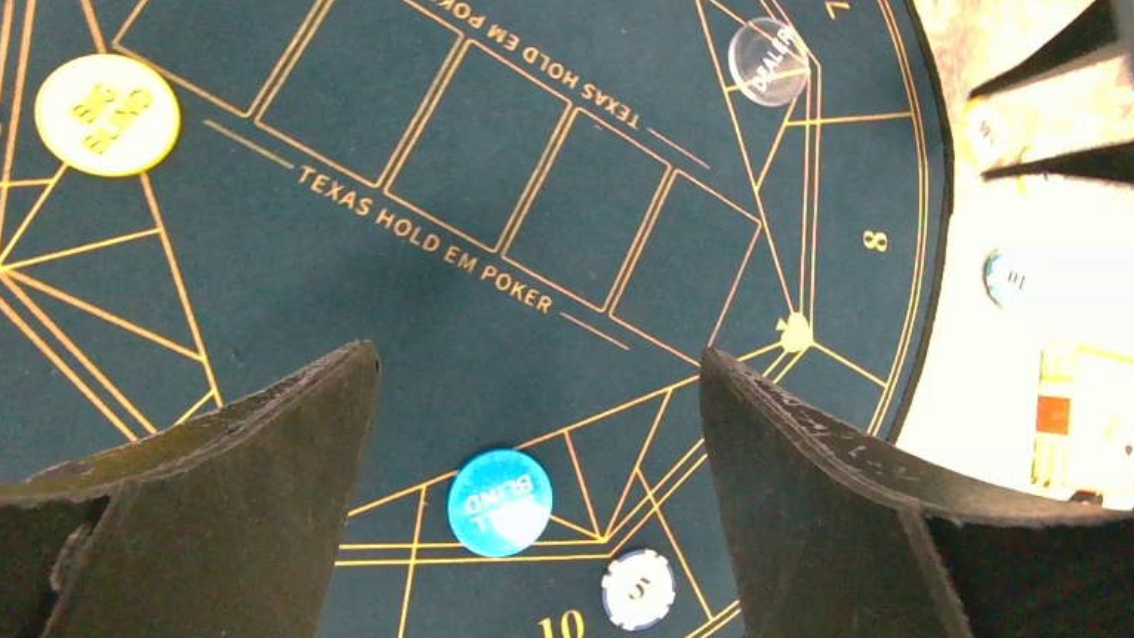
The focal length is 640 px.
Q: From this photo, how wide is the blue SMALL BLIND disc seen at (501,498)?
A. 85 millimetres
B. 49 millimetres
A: B
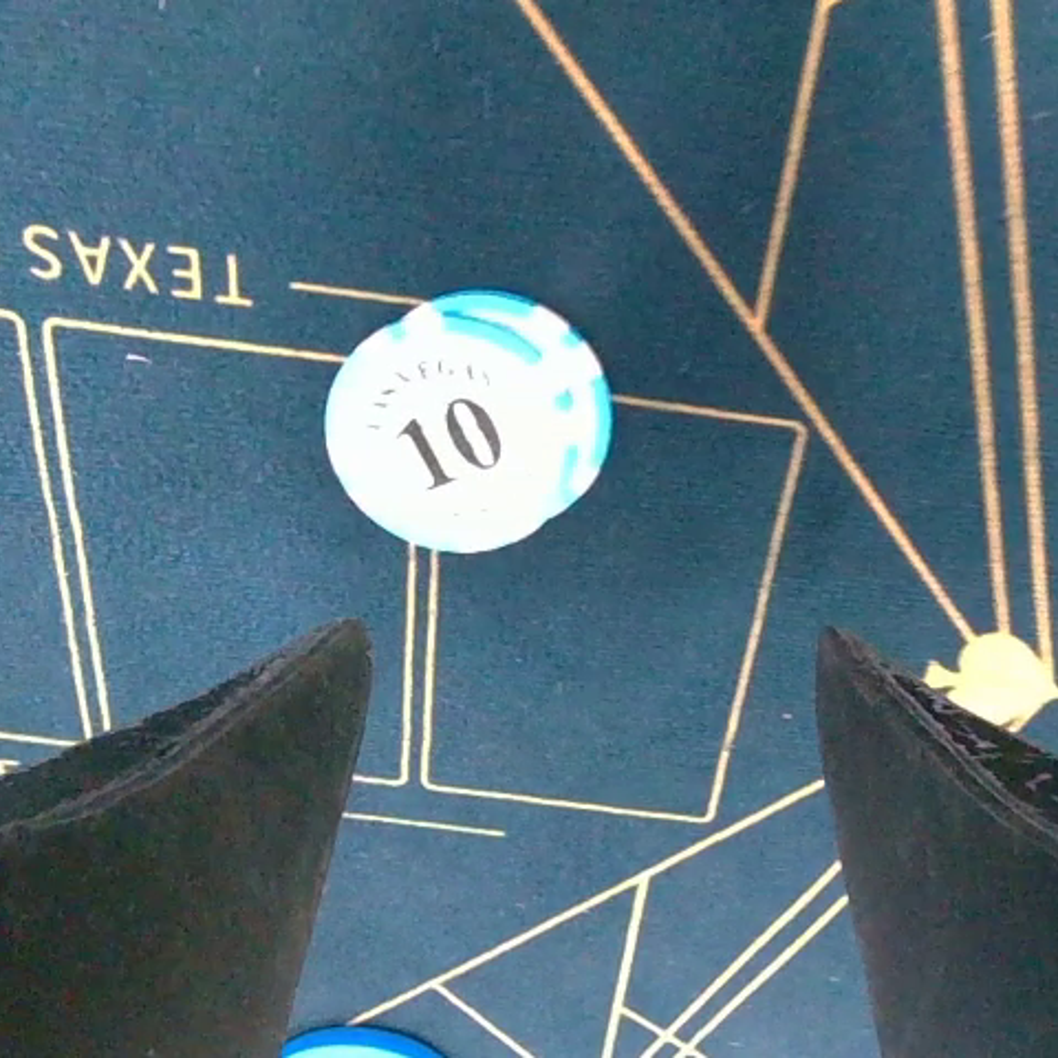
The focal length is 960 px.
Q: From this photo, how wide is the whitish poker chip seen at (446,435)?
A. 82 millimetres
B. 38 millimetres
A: B
